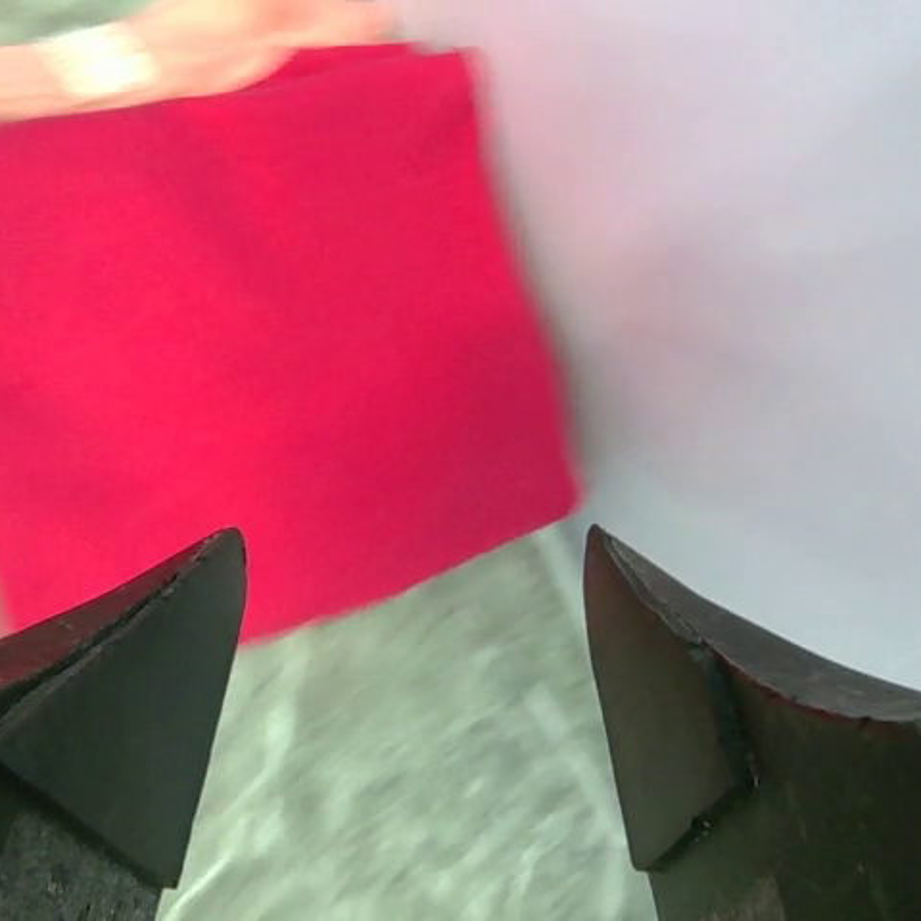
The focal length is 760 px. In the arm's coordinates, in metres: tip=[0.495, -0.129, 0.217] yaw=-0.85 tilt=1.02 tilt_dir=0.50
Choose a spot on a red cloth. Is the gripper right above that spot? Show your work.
Red cloth: at (173, 321)
Where the gripper would land: (285, 544)
Error right in the image ≈ -0.046 m
Error up in the image ≈ 0.083 m
Image right, in the arm's axes = (cos(yaw), sin(yaw)) = (cos(-0.85), sin(-0.85)) = (0.660, -0.751)
Image up, in the arm's axes = (-sin(yaw), cos(yaw)) = (0.751, 0.660)
Move = error right · image right + error up · image up = -0.046 · (0.660, -0.751) + 0.083 · (0.751, 0.660) = (0.032, 0.089) m
New position = tip + move = (0.495, -0.129) + (0.032, 0.089) = (0.527, -0.040) m
Distance to move = √(0.032² + 0.089²) = 0.095 m
Lined up (within 0.02 m)? 0.095 ≥ 0.02, so no
